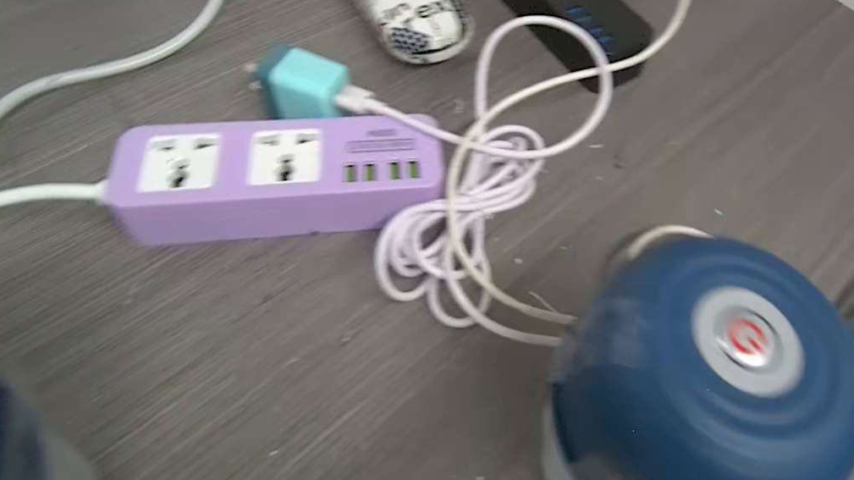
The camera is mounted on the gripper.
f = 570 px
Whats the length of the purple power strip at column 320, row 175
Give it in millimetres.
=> 156
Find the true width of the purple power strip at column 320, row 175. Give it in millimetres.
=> 55
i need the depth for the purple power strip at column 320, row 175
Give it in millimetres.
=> 279
